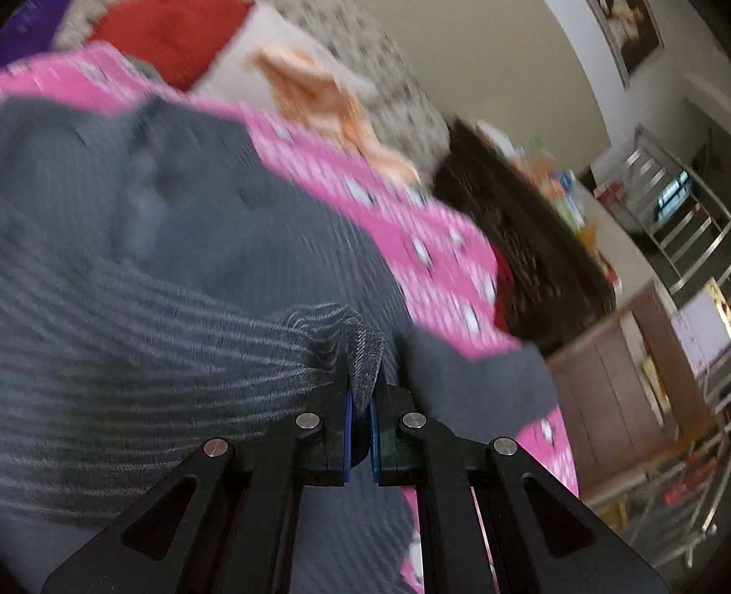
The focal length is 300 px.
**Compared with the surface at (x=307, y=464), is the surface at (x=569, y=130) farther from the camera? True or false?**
true

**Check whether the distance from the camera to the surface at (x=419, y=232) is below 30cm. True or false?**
false

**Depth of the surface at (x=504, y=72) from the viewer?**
roughly 97.9cm

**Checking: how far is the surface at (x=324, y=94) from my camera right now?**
roughly 51.3cm

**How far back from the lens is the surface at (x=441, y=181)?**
roughly 117.8cm

